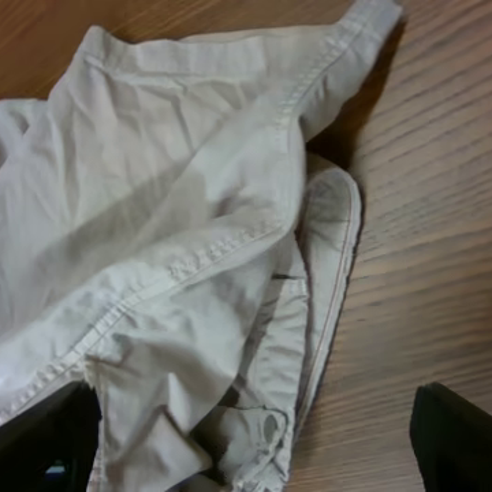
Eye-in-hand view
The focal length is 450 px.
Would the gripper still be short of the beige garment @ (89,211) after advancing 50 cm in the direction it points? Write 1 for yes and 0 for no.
0
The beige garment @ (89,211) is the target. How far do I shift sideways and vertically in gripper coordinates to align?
left: 12.6 cm / down: 4.5 cm
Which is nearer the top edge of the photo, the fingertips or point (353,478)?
the fingertips
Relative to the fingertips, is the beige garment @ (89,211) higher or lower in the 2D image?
higher
